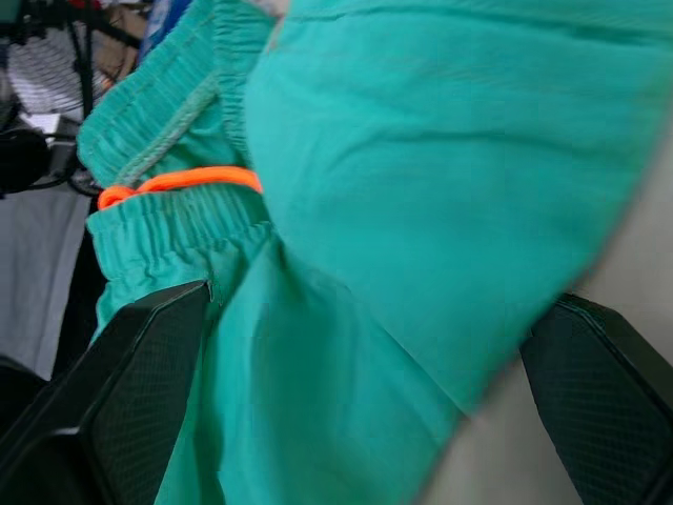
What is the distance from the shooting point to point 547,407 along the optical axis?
8.1 cm

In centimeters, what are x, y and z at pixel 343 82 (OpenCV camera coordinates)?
(0.2, -3.8, 9.1)

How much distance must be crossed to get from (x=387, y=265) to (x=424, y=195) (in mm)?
17

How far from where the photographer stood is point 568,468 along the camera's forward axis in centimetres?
7.6

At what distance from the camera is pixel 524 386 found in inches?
3.37

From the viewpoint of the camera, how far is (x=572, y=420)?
74 mm

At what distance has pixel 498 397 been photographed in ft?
0.289

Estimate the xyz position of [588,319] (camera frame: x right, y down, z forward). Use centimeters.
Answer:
(4.6, 1.3, 7.2)

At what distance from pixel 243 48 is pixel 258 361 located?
0.347 feet

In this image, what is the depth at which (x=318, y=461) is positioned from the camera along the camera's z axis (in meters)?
0.095

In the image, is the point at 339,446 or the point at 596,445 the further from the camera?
the point at 339,446

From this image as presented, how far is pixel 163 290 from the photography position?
0.291ft

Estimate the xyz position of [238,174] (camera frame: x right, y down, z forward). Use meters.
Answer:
(-0.033, -0.026, 0.141)

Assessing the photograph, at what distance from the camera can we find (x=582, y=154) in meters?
0.078

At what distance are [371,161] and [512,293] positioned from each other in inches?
1.58

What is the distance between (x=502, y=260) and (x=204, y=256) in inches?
3.58

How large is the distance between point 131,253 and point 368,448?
101mm

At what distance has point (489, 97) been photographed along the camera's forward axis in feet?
0.260

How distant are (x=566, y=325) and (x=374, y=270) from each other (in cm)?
3.9

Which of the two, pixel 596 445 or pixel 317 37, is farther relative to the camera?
pixel 317 37
